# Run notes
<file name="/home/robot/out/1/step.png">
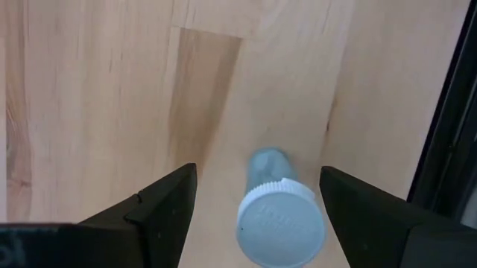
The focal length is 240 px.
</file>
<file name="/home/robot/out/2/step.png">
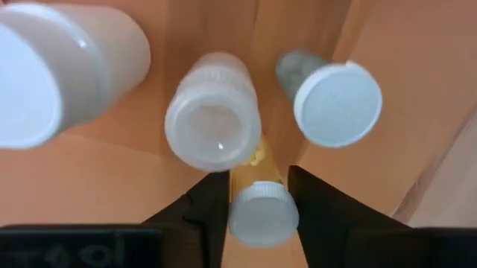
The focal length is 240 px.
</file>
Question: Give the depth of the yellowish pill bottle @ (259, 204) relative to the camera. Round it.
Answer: 8 cm

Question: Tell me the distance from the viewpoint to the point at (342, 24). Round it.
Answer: 13 cm

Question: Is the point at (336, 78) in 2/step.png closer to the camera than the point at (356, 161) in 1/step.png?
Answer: Yep

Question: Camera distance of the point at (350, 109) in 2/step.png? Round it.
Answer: 8 cm

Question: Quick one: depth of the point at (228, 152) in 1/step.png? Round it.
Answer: 14 cm

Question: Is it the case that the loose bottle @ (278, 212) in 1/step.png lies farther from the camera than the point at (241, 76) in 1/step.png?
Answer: Nope

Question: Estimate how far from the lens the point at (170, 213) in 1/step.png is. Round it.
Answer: 8 cm

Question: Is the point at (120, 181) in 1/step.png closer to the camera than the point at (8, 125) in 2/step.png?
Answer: Nope

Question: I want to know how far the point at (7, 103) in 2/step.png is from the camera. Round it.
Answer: 7 cm

